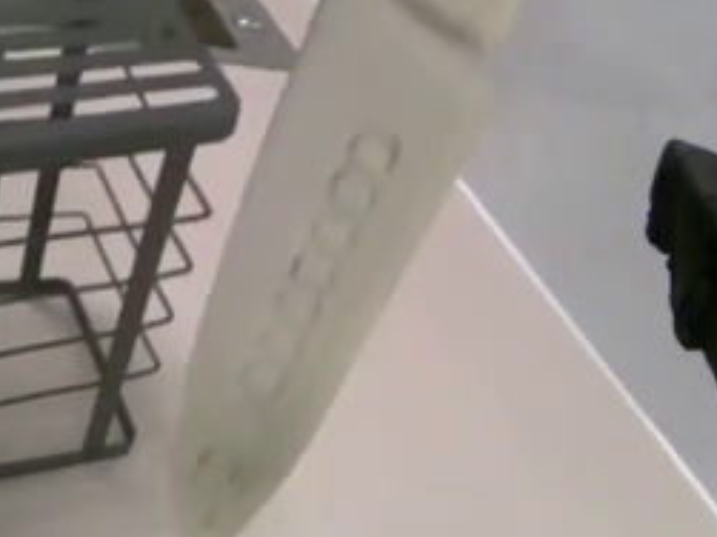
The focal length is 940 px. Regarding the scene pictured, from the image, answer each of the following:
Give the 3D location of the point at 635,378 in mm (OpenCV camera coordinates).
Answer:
(167, 67, 613)

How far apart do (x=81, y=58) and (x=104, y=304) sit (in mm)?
211

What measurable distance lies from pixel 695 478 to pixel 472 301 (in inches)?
6.24

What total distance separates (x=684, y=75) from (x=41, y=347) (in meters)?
0.47

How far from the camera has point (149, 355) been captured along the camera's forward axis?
470 millimetres

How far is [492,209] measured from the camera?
0.69 meters

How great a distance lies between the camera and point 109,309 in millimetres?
477

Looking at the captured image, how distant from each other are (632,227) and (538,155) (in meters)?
0.10

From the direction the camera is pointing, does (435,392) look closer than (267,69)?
Yes

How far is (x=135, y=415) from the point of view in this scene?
0.44 m

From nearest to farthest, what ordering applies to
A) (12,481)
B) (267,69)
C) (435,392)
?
(12,481) < (435,392) < (267,69)

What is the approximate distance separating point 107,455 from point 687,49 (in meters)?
0.47

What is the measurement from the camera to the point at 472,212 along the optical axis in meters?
0.68

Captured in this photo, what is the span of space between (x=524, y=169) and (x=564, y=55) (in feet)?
0.31

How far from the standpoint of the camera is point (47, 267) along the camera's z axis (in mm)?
481

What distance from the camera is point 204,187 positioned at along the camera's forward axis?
1.918 feet

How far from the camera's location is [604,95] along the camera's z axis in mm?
715

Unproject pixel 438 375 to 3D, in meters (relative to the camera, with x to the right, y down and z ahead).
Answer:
(0.042, 0.060, 0.546)

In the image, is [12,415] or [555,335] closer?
[12,415]

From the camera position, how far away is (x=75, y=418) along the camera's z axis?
43.0 cm

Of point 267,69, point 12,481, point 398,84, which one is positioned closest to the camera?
point 398,84

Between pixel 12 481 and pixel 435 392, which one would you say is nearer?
pixel 12 481

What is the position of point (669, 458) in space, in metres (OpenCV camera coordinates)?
(0.175, 0.108, 0.576)
